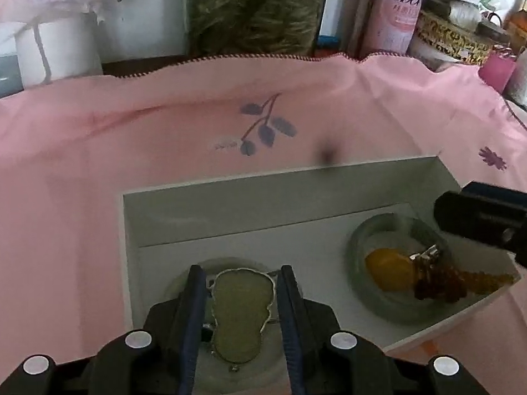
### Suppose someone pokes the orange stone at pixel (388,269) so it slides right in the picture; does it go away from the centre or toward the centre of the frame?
Away from the centre

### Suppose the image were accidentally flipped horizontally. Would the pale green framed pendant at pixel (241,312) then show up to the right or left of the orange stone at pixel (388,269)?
Right

